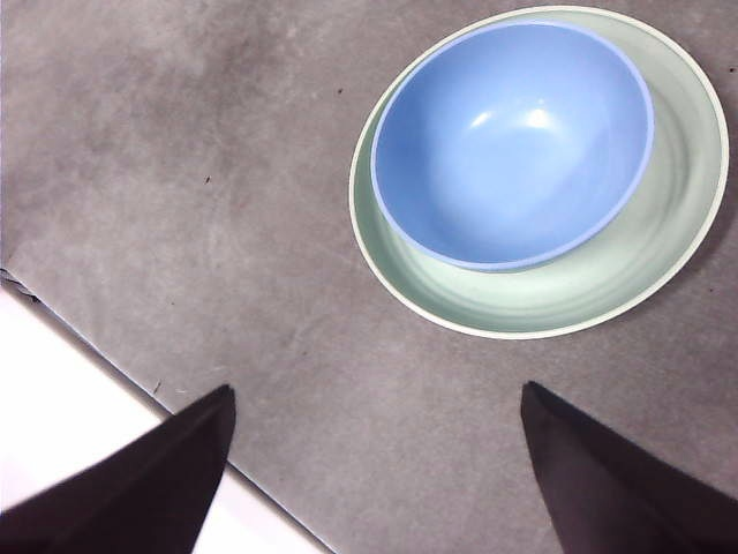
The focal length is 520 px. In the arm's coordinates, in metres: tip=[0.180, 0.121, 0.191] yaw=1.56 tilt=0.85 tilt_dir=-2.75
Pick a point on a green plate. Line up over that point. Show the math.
Green plate: at (567, 294)
Spot straight below the gripper: (511, 450)
Offset right in the image ≈ 0.038 m
Offset up in the image ≈ 0.077 m
Image right, in the arm's axes = (cos(yaw), sin(yaw)) = (cos(1.56), sin(1.56)) = (0.011, 1.000)
Image up, in the arm's axes = (-sin(yaw), cos(yaw)) = (-1.000, 0.011)
Move = offset right * image right + offset up * image up = 0.038 * (0.011, 1.000) + 0.077 * (-1.000, 0.011) = (-0.077, 0.039) m
New position = tip + move = (0.180, 0.121) + (-0.077, 0.039) = (0.103, 0.160) m
Distance to move = sqrt((-0.077)^2 + 0.039^2) = 0.086 m
Already lined up (within 0.02 m)? 0.086 >= 0.02, so no
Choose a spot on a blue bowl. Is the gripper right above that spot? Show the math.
Blue bowl: at (511, 149)
Spot straight below the gripper: (511, 450)
Offset right in the image ≈ 0.017 m
Offset up in the image ≈ 0.176 m
Image right, in the arm's axes = (cos(yaw), sin(yaw)) = (cos(1.56), sin(1.56)) = (0.011, 1.000)
Image up, in the arm's axes = (-sin(yaw), cos(yaw)) = (-1.000, 0.011)
Move = offset right * image right + offset up * image up = 0.017 * (0.011, 1.000) + 0.176 * (-1.000, 0.011) = (-0.176, 0.019) m
New position = tip + move = (0.180, 0.121) + (-0.176, 0.019) = (0.004, 0.140) m
Distance to move = sqrt((-0.176)^2 + 0.019^2) = 0.177 m
Lined up (within 0.02 m)? 0.177 >= 0.02, so no
